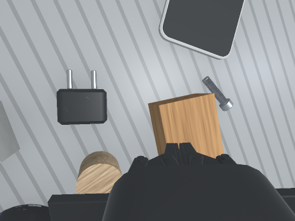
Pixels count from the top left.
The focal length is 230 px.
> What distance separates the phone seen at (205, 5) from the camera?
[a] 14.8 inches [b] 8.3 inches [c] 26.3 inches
[b] 8.3 inches
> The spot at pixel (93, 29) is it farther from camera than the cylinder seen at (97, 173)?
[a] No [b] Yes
[b] Yes
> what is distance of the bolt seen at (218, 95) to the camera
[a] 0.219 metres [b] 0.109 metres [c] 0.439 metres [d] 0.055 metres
[a] 0.219 metres
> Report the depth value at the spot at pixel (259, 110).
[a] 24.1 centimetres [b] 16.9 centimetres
[a] 24.1 centimetres
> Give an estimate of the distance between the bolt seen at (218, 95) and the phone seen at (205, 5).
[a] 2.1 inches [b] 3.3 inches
[b] 3.3 inches
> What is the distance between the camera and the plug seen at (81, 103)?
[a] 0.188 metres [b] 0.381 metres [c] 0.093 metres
[a] 0.188 metres
